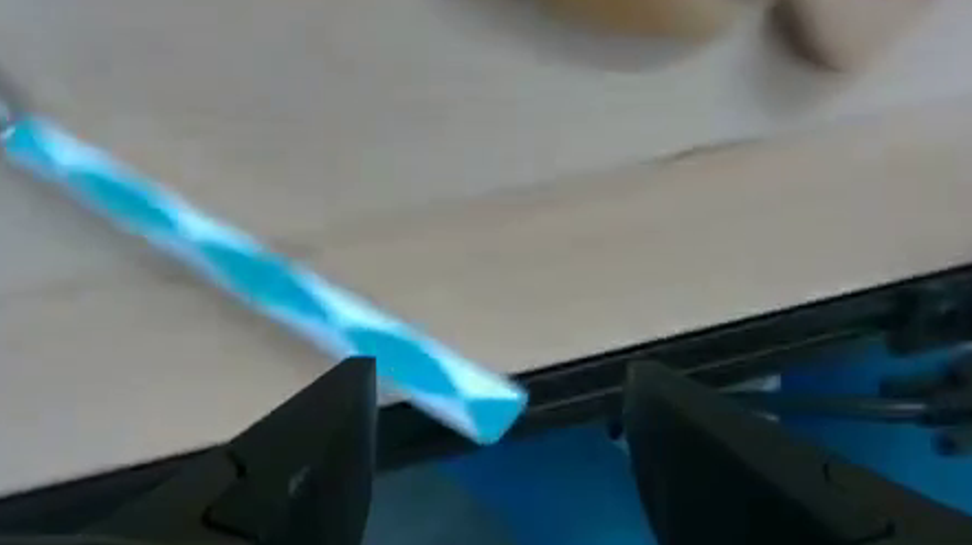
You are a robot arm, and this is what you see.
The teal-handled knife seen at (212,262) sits 62 millimeters from the gripper's fingertips.
